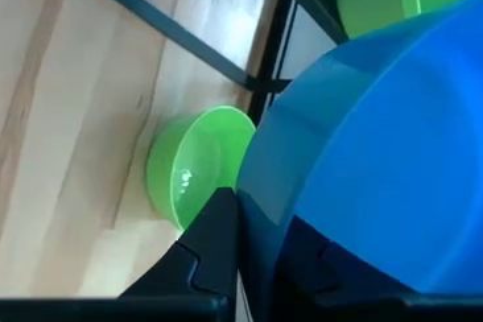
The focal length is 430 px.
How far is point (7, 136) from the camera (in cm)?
27.7
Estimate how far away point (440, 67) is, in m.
0.120
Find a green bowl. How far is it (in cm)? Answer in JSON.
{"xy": [199, 147], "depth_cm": 40.7}
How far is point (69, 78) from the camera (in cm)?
30.6
